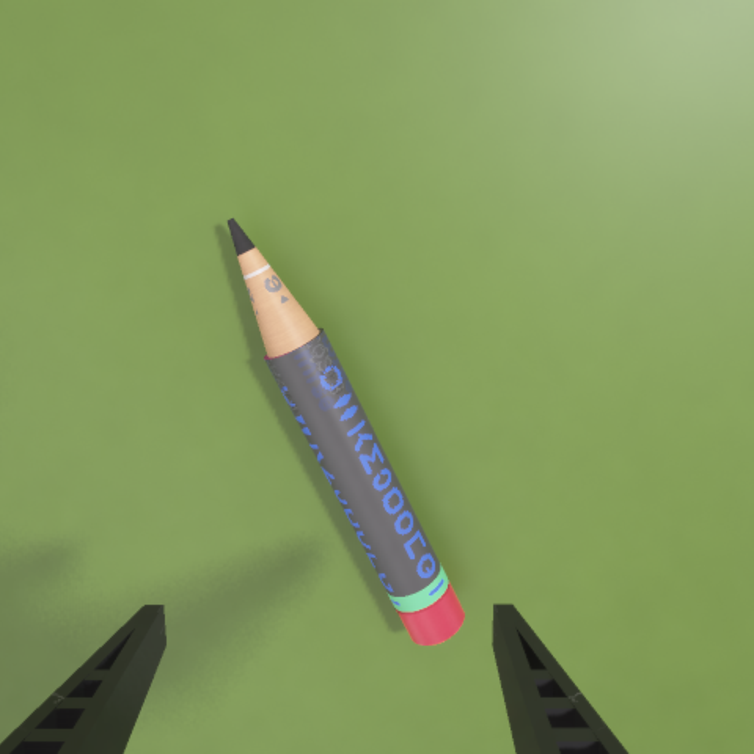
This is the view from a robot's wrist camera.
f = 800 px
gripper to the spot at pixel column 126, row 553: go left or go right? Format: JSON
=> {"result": "left"}
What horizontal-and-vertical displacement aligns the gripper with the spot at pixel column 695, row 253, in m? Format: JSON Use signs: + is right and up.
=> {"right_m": 0.10, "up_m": 0.07}
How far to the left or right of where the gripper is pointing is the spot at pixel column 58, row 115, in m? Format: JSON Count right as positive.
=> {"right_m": -0.07}
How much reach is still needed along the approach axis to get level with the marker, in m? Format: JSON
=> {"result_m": 0.06}
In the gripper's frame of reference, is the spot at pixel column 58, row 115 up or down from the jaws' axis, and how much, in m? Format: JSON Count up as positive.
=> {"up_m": 0.10}
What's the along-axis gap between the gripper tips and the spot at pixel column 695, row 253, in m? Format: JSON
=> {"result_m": 0.08}
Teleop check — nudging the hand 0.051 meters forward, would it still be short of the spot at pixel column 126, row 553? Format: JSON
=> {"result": true}
